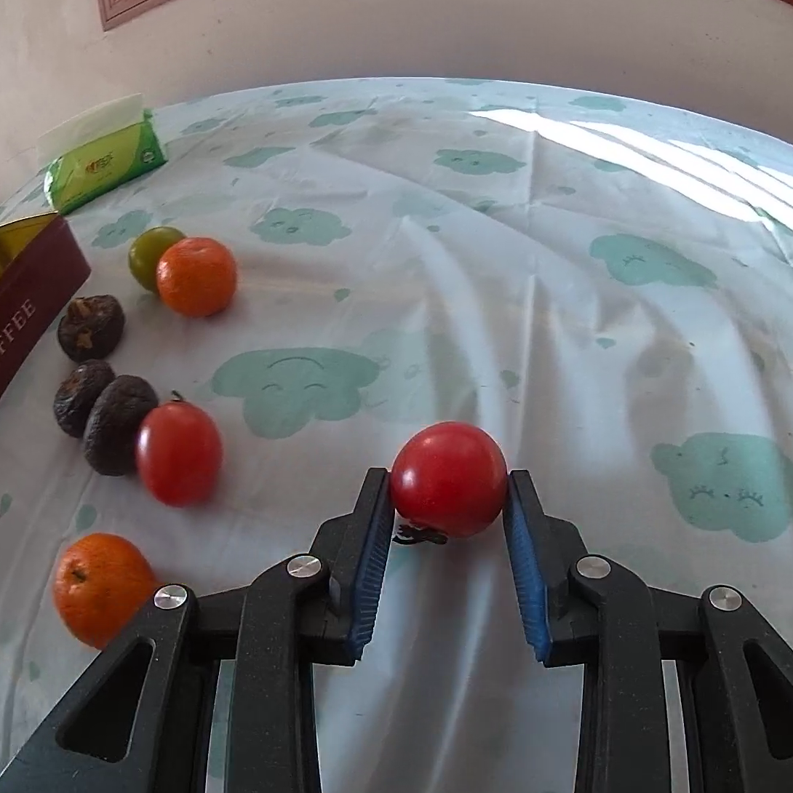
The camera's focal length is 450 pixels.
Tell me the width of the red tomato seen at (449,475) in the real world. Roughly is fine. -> To fit around the red tomato seen at (449,475), the fingers should spread 3 cm.
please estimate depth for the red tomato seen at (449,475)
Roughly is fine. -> The camera is separated from the red tomato seen at (449,475) by 10 cm.
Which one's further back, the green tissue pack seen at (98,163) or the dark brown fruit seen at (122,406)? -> When the green tissue pack seen at (98,163) and the dark brown fruit seen at (122,406) are compared by camera distance, the farther is the green tissue pack.
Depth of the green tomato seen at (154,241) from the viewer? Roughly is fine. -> Seen from the camera, the green tomato seen at (154,241) lies at a depth of 19 cm.
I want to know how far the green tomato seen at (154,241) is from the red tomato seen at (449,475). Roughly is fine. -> The distance of the green tomato seen at (154,241) from the red tomato seen at (449,475) is about 20 cm.
